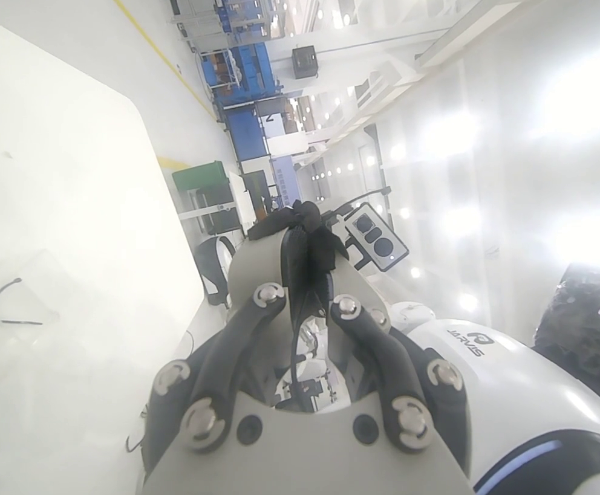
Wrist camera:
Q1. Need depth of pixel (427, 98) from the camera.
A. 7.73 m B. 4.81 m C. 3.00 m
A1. B

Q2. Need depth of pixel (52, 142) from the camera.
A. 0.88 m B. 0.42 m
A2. B

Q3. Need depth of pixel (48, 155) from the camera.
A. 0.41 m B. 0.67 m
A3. A

